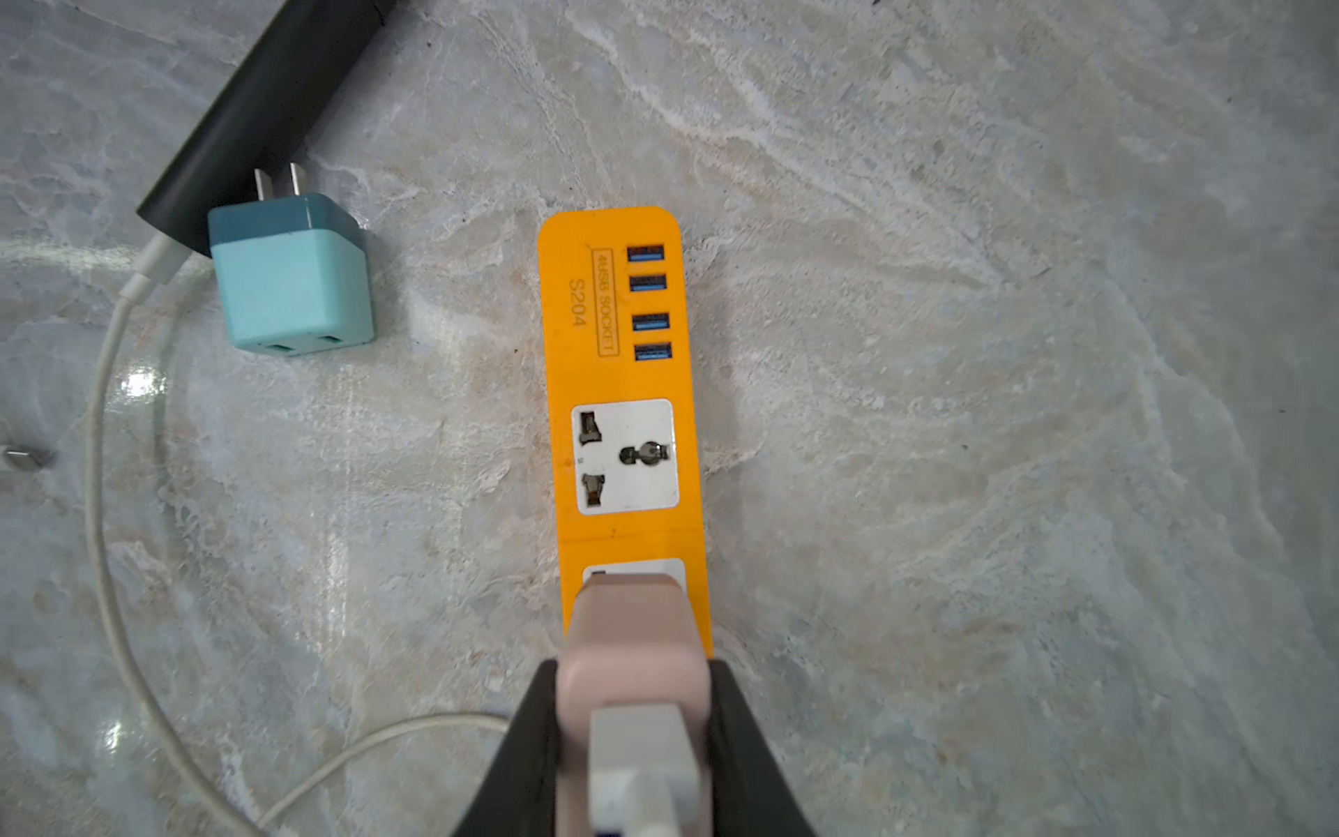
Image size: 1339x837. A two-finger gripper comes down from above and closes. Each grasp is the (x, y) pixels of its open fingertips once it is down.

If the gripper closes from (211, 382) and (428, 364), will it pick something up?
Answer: No

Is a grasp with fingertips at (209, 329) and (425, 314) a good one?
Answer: Yes

